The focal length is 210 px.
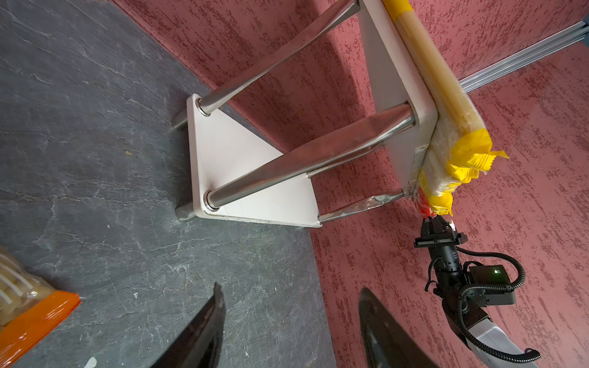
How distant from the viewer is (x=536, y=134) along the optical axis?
59.0 centimetres

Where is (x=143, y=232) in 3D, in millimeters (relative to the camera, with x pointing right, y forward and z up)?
(-193, 267, -60)

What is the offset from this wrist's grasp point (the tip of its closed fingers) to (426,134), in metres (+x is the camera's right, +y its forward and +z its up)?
(0.138, 0.117, 0.096)

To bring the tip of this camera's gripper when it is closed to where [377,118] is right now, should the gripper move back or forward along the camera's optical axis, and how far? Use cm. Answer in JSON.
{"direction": "forward", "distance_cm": 11.6}

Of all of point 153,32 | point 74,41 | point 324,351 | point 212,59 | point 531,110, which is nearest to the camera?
point 74,41

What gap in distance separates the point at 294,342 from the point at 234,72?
0.614 m

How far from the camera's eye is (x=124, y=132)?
28.8cm

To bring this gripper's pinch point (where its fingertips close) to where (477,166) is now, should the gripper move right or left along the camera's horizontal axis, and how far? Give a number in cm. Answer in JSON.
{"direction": "right", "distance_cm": 15.4}

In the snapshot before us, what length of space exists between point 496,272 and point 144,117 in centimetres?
72.3

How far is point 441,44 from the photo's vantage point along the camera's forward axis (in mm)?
556

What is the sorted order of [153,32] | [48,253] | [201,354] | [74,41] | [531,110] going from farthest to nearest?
1. [531,110]
2. [153,32]
3. [74,41]
4. [48,253]
5. [201,354]

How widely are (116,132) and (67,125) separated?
4.7 cm

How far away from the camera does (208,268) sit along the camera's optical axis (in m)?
0.334

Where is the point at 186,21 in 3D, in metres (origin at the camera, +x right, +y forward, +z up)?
(-0.209, 0.408, 0.298)

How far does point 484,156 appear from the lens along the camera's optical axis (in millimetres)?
158

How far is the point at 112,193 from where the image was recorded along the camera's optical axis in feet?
0.827

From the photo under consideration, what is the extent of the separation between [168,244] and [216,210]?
0.078 meters

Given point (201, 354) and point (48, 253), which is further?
point (48, 253)

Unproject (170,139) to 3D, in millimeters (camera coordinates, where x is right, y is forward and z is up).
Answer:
(-208, 354, 69)

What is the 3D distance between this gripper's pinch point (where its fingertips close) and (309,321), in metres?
0.548

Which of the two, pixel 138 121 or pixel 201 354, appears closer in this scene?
pixel 201 354

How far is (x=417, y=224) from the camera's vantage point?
0.668 m

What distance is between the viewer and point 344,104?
683 millimetres

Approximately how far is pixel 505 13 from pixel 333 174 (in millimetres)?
617

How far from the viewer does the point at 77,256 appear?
0.679 feet

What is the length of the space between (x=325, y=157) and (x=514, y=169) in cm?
70.0

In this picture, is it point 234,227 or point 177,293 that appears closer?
point 177,293
